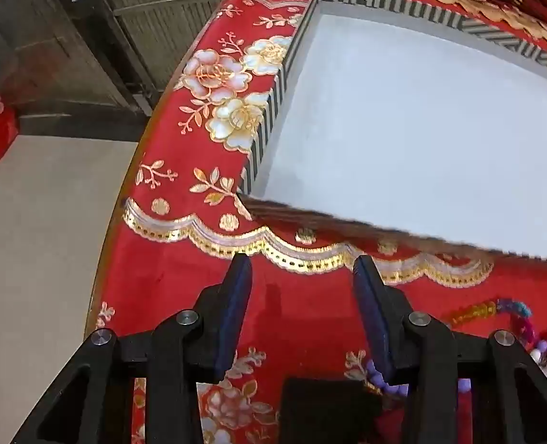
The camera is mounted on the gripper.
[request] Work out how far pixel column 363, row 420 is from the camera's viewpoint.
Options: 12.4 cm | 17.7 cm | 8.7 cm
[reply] 12.4 cm
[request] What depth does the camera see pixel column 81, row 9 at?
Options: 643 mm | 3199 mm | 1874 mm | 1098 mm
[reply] 643 mm
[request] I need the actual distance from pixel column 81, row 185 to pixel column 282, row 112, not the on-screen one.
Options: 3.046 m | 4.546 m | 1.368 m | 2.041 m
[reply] 1.368 m
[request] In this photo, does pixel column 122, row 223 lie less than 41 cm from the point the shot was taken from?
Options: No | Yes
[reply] Yes
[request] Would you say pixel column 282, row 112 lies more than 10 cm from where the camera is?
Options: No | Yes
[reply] Yes
